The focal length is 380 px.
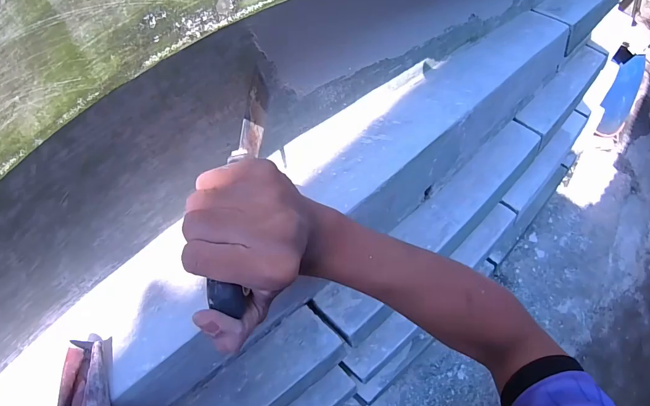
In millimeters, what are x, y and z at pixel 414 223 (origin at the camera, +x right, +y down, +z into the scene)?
(155, 35, 648)

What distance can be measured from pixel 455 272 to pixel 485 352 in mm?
82

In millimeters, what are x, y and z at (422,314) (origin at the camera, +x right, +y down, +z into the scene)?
(79, 90, 291)

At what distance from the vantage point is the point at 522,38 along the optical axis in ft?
1.656

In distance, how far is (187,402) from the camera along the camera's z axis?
19.45 inches

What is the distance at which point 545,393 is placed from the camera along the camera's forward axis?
22.4cm

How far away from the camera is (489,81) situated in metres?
0.433

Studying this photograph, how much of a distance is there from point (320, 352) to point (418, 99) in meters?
0.374

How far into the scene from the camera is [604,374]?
1.218 meters

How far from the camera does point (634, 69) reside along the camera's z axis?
153.7 cm

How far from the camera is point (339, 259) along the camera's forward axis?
0.270m

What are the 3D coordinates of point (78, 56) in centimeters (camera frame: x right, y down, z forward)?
(-9.9, -6.0, 12.1)

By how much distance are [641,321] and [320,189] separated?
1.847 metres

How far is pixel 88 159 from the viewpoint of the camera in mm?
235

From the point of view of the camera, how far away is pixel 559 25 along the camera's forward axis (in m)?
0.525
